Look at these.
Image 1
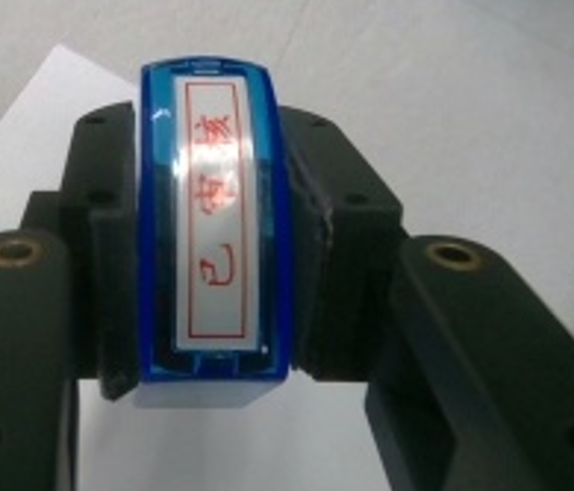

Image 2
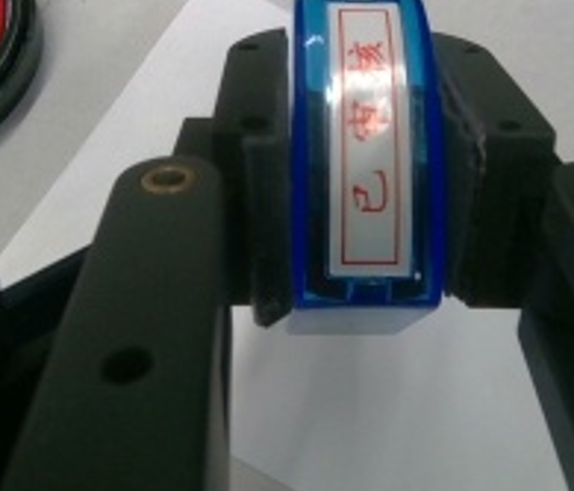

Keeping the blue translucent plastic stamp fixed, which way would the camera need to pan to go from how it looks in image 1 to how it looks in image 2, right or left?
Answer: left
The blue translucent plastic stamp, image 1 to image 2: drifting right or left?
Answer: right
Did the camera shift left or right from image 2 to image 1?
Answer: right
